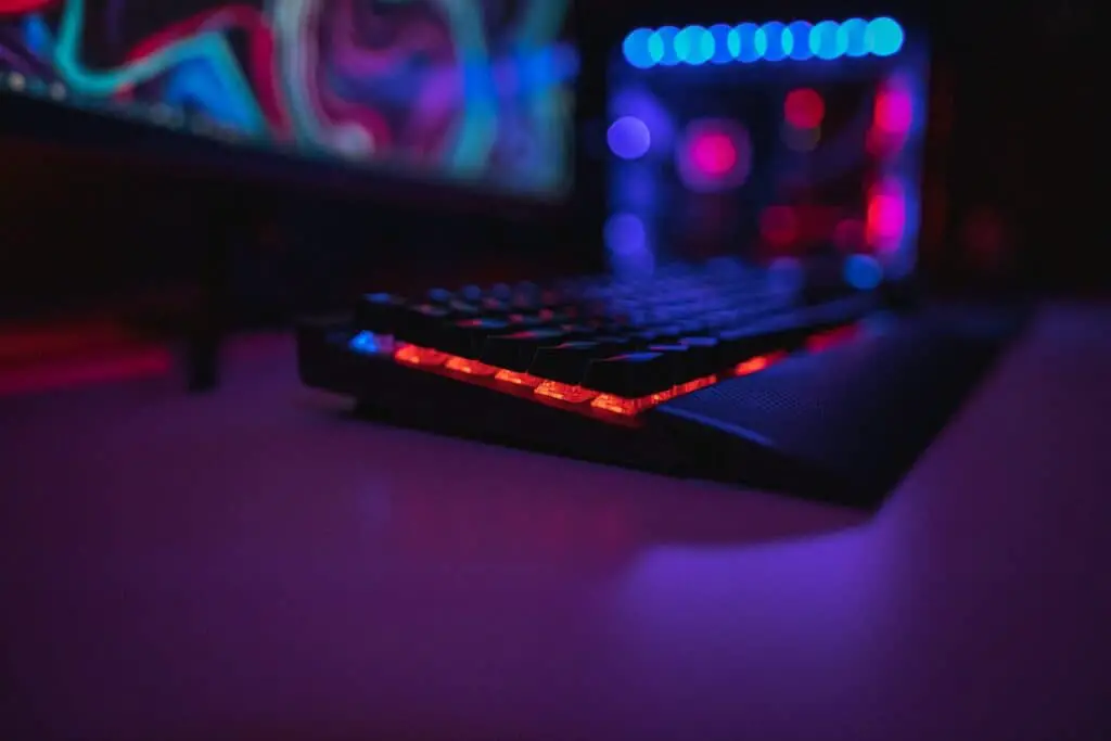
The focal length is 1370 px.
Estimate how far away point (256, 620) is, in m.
0.358
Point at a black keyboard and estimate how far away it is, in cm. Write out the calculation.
Pixel: (659, 371)
Opposite edges: (297, 349), (965, 387)
Size in the image = sqrt((965 - 297)^2 + (387 - 349)^2) = 669 px
True size: about 25.0 cm
Distance = focal length * true size / size in the image = 1370 * 25.0 / 669 = 51.2 cm
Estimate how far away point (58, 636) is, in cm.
35.0
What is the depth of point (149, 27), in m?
0.610
